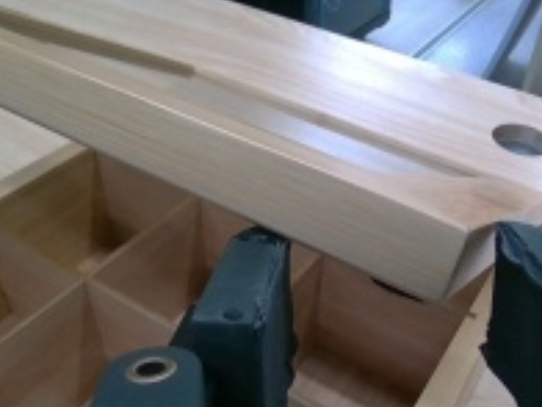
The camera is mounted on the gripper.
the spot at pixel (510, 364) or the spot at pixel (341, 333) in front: The spot at pixel (510, 364)
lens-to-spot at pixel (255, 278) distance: 7.6 centimeters
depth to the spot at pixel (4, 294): 31.0 centimeters
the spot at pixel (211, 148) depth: 8.9 centimeters
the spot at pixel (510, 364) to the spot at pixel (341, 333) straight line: 20.8 centimeters
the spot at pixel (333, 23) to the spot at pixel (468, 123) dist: 151.5 centimeters
